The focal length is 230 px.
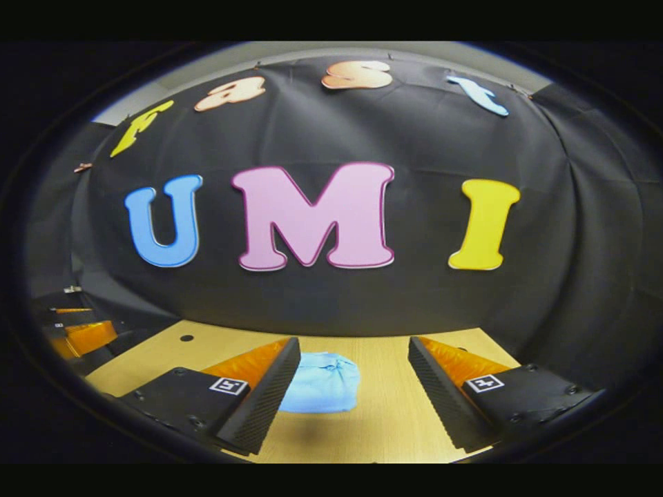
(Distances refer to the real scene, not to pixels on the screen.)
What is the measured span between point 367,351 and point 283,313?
11.31 inches

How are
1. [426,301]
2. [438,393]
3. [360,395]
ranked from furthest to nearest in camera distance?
[426,301] → [360,395] → [438,393]

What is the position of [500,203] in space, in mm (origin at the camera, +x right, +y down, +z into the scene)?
(453, -145, 457)

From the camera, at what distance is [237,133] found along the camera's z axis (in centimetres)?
47.3

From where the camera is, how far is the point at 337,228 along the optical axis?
19.85 inches

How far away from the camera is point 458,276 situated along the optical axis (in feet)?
1.735

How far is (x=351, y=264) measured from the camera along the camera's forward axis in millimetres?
530

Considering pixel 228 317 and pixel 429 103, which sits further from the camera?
pixel 228 317

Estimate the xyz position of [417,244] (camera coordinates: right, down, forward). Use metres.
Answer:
(0.208, -0.011, 0.505)

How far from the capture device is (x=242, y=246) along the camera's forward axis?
549 millimetres

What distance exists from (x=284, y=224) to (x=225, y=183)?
21.1 centimetres

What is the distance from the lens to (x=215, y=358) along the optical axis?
52.4 centimetres

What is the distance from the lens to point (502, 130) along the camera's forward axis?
1.333 feet

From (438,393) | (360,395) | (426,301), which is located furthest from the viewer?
(426,301)

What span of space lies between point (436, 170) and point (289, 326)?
633 millimetres

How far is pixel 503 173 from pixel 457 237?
26.5 cm

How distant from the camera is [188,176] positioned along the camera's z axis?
0.506m

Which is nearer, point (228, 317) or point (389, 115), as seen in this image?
point (389, 115)

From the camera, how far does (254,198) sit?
1.644 ft

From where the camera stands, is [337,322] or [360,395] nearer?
[360,395]

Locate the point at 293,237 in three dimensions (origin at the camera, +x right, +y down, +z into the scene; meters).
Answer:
(-0.090, -0.029, 0.521)

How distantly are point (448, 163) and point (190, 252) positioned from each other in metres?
0.762

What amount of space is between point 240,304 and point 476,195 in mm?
748
